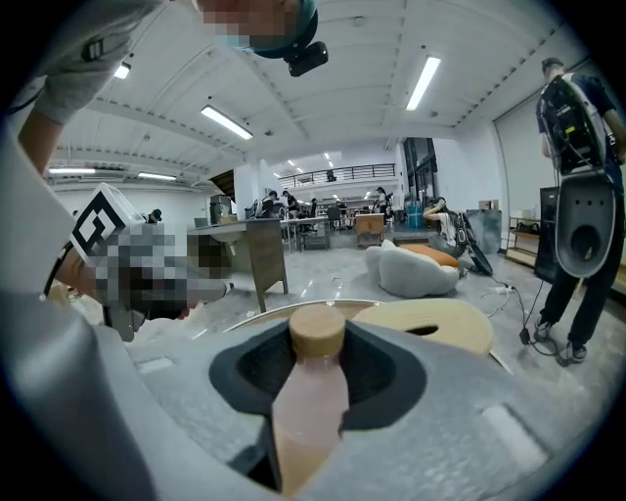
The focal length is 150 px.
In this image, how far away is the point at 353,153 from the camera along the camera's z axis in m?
5.959

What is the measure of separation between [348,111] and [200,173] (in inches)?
193.86

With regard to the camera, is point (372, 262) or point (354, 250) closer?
point (372, 262)

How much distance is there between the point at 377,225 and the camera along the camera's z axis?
3.060 metres

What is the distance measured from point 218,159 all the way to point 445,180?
685.1 centimetres

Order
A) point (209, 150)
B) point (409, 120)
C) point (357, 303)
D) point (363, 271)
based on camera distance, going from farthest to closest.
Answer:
point (209, 150) → point (409, 120) → point (363, 271) → point (357, 303)

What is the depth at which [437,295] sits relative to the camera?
1.021 metres

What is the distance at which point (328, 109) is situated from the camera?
2307 mm

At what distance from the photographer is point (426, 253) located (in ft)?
3.815

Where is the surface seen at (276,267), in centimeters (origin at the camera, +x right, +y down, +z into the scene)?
(-36.9, 21.0, 133.4)

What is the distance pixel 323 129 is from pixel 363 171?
3.822m

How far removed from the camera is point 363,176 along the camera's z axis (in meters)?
6.300

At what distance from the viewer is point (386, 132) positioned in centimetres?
285.8

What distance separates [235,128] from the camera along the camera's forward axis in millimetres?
2132

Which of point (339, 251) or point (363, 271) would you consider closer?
point (363, 271)

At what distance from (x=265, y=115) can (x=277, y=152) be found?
133.6 centimetres

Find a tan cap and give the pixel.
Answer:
[318, 332]

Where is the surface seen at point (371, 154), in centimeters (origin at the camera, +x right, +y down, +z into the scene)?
(252.6, -417.1, 591.8)
